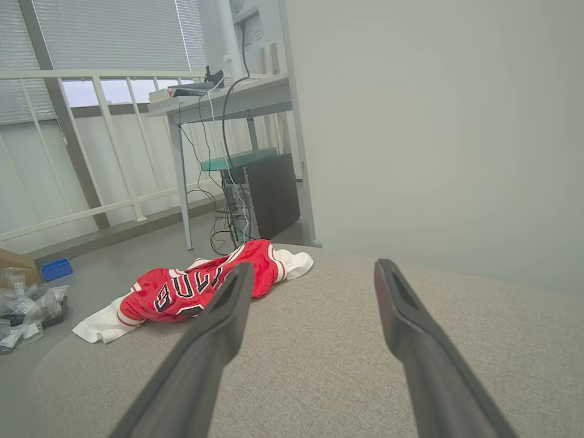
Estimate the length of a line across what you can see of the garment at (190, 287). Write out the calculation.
True size: about 36.3 cm
Endpoints: (85, 319), (306, 253)
Size in the image = sqrt((306 - 85)^2 + (319 - 253)^2) = 231 px
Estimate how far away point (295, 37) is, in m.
0.777
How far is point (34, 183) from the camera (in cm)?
174.5
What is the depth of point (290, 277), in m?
0.475
